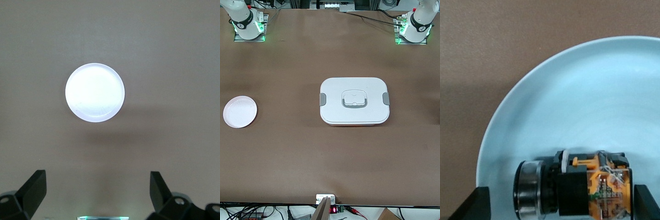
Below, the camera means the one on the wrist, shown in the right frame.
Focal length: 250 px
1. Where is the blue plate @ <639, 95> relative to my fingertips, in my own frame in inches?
1.9in to the right; 2.5in up; 0.2in back
